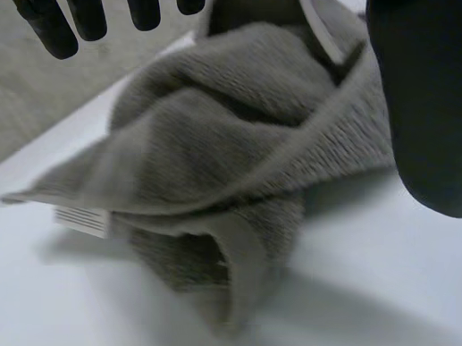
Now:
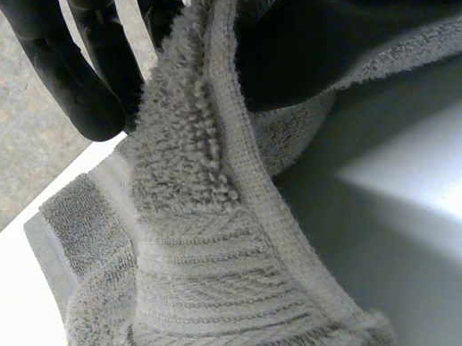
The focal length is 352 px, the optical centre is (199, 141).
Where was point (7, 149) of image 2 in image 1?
out of view
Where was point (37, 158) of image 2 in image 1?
out of view
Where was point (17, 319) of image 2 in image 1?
out of view
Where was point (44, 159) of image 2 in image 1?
out of view
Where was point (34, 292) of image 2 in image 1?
out of view
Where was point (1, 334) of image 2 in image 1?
out of view
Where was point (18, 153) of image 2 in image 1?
out of view
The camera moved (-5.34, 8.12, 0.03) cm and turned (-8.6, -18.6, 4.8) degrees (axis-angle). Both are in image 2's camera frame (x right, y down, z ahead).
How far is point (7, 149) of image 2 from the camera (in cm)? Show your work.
Same point in image 1: out of view, so can't triangulate
Depth: about 61.4 cm
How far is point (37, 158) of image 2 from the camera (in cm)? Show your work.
Same point in image 1: out of view, so can't triangulate
Depth: about 63.5 cm
